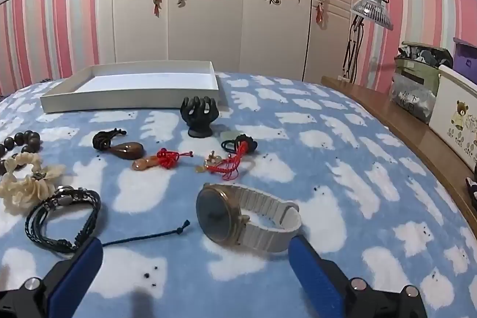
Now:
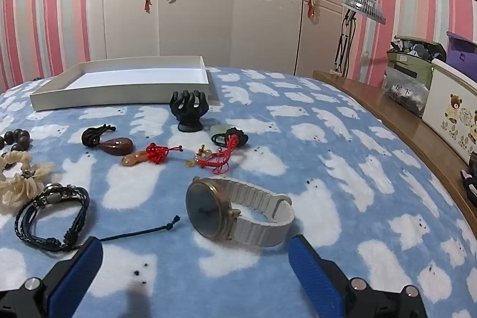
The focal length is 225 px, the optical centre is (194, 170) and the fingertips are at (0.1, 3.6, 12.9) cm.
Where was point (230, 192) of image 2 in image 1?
[239, 198]
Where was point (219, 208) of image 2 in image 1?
[229, 213]
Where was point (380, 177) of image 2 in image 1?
[386, 184]
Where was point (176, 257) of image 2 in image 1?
[186, 261]
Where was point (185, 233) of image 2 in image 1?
[195, 237]
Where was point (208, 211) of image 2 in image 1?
[218, 216]
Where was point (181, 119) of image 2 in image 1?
[191, 125]
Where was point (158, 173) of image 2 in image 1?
[168, 178]
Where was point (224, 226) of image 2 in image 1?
[233, 231]
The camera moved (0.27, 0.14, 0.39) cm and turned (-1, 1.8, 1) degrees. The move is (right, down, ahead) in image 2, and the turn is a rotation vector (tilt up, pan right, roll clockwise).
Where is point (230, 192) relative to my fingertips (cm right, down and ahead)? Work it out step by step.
Match in image 1: (239, 198)
Lens distortion: small
Without the rotation = (239, 198) rotated by (1, -1.8, -1) degrees = (232, 193)
Shift in x = 232 - 230 = 2 px, too small to triangulate
Depth by eye: about 18.3 cm
Right of the camera = (x - centre x) * depth / focal length = (230 - 194) * 18.3 / 225 = 2.9 cm
Down from the camera = (y - centre y) * depth / focal length = (192 - 170) * 18.3 / 225 = 1.8 cm
Offset = (right, down, depth) - fingertips = (2.9, 1.8, 18.3) - (0.1, 3.6, 12.9) = (2.8, -1.8, 5.4) cm
Between the fingers? no
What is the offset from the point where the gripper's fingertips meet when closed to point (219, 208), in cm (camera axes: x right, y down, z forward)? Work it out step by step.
Match in image 1: (229, 213)
Lens distortion: small
Without the rotation = (229, 213) rotated by (1, -1.8, -1) degrees = (222, 208)
Shift in x = 222 - 219 = 3 px, too small to triangulate
Depth by eye: about 14.0 cm
Right of the camera = (x - centre x) * depth / focal length = (219 - 194) * 14.0 / 225 = 1.6 cm
Down from the camera = (y - centre y) * depth / focal length = (208 - 170) * 14.0 / 225 = 2.4 cm
Offset = (right, down, depth) - fingertips = (1.6, 2.4, 14.0) - (0.1, 3.6, 12.9) = (1.5, -1.2, 1.1) cm
Between the fingers? maybe
